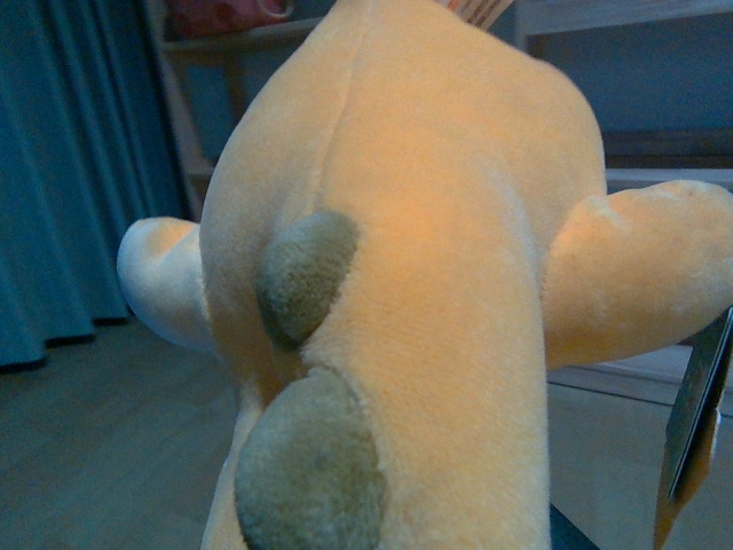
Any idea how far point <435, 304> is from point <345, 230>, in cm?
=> Approx. 1.7 centimetres
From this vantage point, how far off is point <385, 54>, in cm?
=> Approx. 9.5 centimetres
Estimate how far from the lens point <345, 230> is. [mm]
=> Approx. 67 millimetres
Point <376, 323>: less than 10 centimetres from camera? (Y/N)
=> Y
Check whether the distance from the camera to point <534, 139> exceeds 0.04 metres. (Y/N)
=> Y
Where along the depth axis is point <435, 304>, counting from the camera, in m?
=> Approx. 0.063 metres
